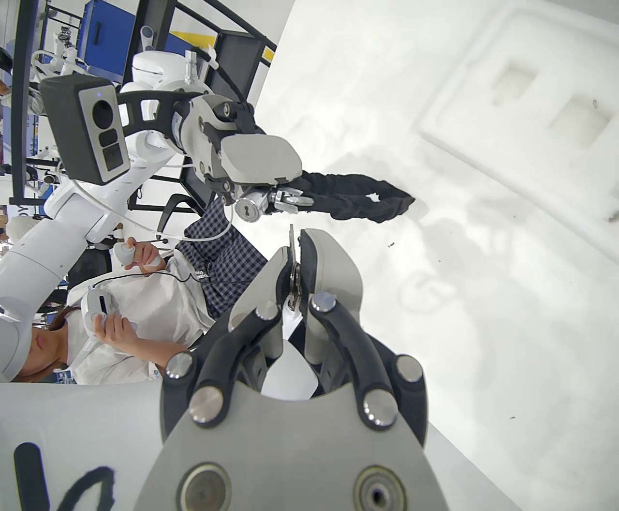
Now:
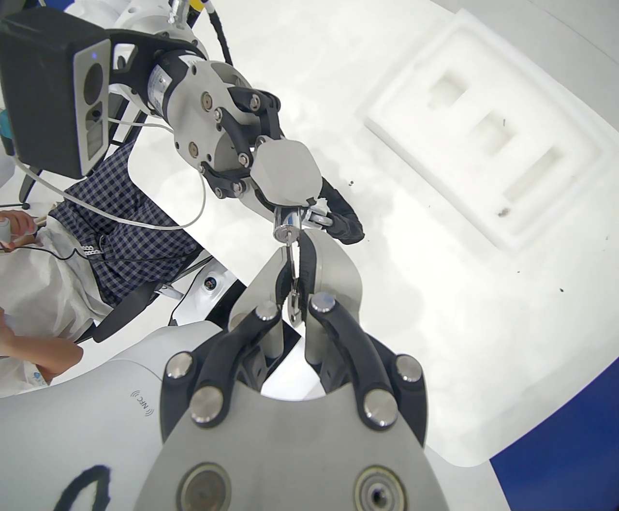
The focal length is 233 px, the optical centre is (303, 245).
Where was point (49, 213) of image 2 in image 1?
[175, 246]
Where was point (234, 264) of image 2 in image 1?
hidden
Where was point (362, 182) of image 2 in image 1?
[426, 198]
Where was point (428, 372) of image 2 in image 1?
[527, 424]
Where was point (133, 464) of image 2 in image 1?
hidden
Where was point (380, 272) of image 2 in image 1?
[456, 296]
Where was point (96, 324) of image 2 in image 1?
[204, 334]
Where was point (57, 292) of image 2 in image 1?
[177, 307]
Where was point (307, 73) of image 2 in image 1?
[359, 101]
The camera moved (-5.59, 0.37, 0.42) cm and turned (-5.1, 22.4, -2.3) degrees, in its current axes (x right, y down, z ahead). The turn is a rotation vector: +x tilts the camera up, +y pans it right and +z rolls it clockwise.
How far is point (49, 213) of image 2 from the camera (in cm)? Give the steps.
In image 1: (175, 246)
Lens distortion: too large to triangulate
Estimated depth ≈ 62.2 cm
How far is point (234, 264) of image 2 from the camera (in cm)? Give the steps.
In image 1: hidden, so can't triangulate
Estimated depth ≈ 49.1 cm
